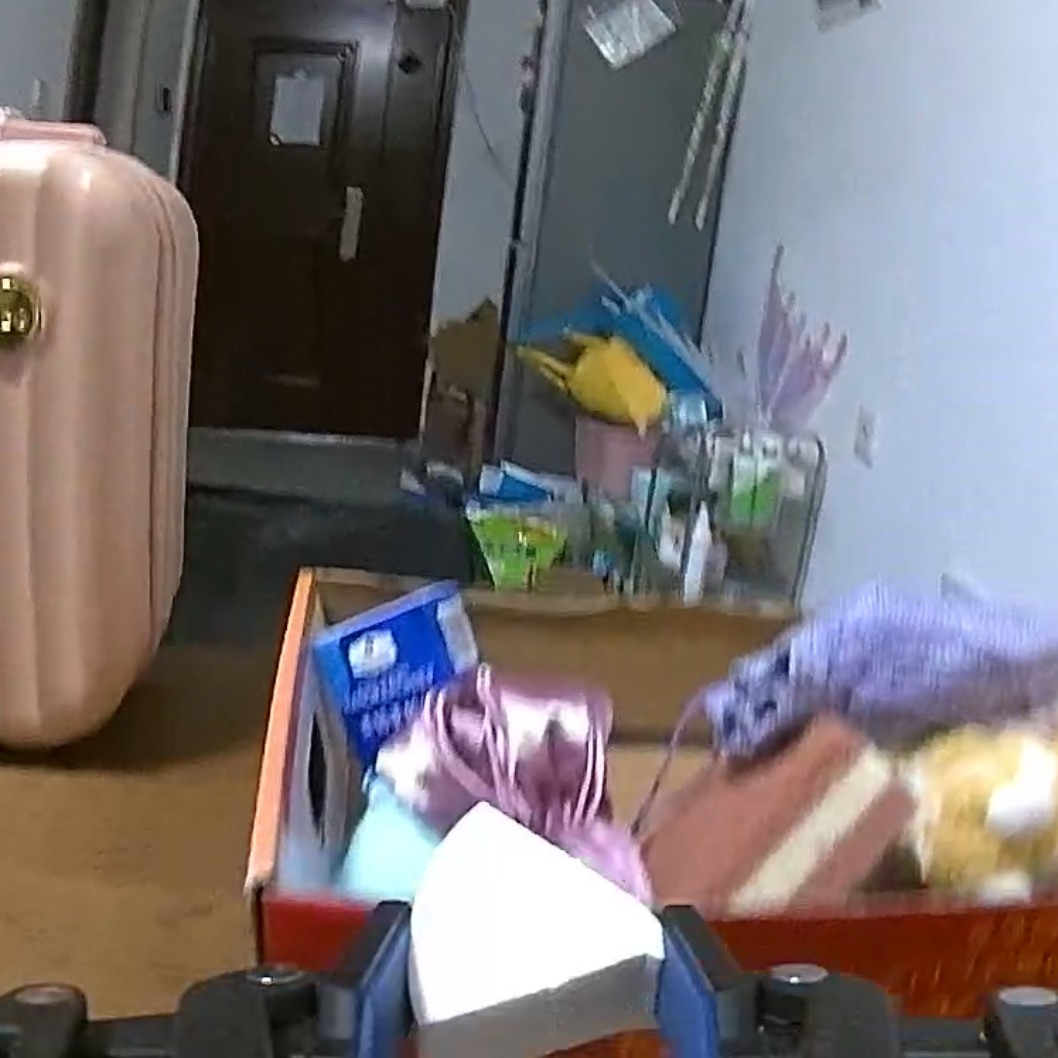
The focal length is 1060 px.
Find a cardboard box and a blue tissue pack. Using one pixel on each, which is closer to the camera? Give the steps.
Cardboard box: pixel (942, 954), depth ≈ 26.3 cm
Blue tissue pack: pixel (376, 666), depth ≈ 36.7 cm
Depths: 26.3 < 36.7
Closer: cardboard box
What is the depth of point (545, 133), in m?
2.641
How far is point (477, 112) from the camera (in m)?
4.143
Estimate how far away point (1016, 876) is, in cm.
27.9
